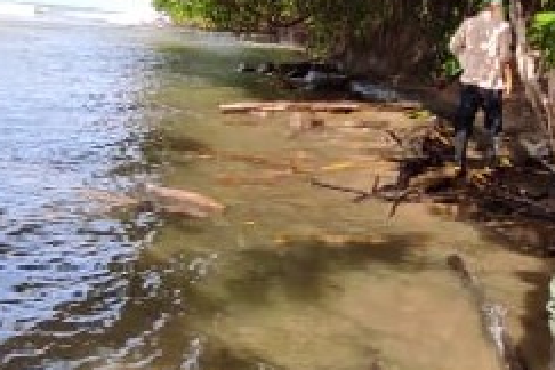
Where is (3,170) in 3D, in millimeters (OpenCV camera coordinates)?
(-3114, -178, 10428)

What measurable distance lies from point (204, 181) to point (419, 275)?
3909mm

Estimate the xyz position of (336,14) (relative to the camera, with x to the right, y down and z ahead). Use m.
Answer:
(1.53, -4.33, 21.67)

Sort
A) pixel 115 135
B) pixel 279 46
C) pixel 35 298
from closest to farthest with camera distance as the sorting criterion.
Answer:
pixel 35 298
pixel 115 135
pixel 279 46

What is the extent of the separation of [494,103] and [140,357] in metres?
6.95

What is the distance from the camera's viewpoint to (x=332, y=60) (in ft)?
80.5

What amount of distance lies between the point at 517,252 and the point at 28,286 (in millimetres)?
4254

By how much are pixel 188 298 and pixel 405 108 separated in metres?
10.2

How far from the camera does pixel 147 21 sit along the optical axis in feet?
257

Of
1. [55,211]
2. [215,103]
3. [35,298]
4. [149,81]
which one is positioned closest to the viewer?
[35,298]

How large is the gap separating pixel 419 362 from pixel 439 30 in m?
13.0

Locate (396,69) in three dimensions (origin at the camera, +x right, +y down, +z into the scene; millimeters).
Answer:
(2847, -2755, 20184)

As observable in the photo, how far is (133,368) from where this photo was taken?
205 inches

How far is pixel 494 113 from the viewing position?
11.0 metres

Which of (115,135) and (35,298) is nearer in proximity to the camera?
(35,298)

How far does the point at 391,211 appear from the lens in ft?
30.3

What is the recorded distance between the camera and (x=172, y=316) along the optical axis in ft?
20.0

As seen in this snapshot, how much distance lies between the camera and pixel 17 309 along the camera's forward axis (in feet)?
20.1

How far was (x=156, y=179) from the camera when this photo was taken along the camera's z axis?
34.0 feet

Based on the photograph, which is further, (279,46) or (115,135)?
(279,46)

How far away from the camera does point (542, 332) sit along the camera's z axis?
19.4ft

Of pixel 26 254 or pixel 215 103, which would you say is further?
pixel 215 103

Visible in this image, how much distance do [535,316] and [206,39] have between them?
4668 centimetres
